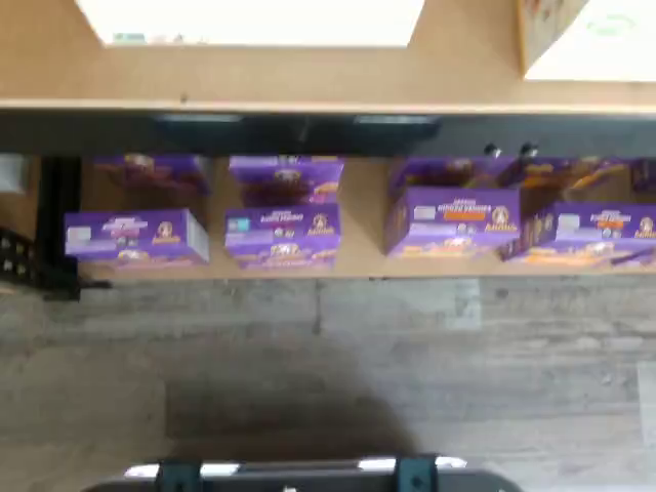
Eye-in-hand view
The distance between the lens and the tan board near (308, 77) is two hundred ninety-one millimetres.
Seen from the camera, the spot at (611, 169) lies at a depth of nine hundred thirty-seven millimetres.
The spot at (196, 152) appears at a camera distance of three hundred forty-three millimetres.
The spot at (43, 417) is farther from the camera than the spot at (241, 72) by six hundred sixty-seven millimetres.
